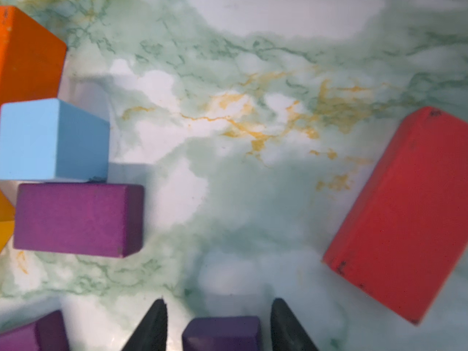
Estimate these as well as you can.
Which direction, right or left, gets the orange block seen at (10, 56) over to the red block seen at (444, 167)?

right

For the purple bar seen at (78, 218), the stationary target, which direction must the red block seen at (444, 167) be moved horizontally in the image?

left

Which direction on screen, down or up, brings the orange block seen at (10, 56) to the red block seen at (444, 167)?

down

in the picture, is the purple bar seen at (78, 218) down or up relative to the orange block seen at (10, 56)?

down

